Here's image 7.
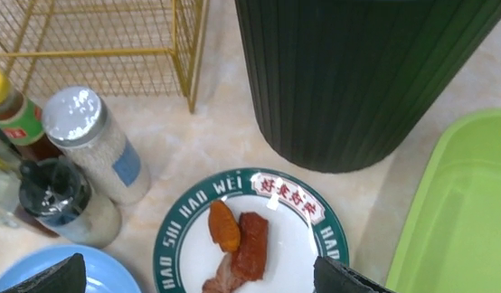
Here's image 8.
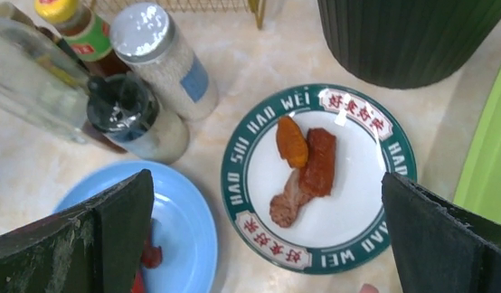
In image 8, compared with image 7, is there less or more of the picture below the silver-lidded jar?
more
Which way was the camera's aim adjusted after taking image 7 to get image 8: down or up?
down
